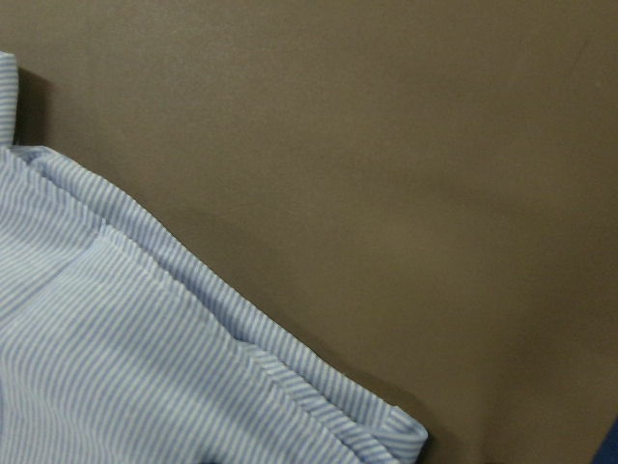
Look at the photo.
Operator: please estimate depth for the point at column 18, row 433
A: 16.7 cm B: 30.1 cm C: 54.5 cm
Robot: A
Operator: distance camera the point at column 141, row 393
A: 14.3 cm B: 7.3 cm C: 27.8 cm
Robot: A
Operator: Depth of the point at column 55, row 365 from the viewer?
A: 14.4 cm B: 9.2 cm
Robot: A
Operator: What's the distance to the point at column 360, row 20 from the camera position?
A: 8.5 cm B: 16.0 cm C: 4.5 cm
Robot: B
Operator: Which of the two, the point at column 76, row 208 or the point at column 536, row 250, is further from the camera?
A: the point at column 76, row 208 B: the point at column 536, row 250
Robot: A
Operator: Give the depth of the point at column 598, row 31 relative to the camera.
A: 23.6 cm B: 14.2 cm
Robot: B
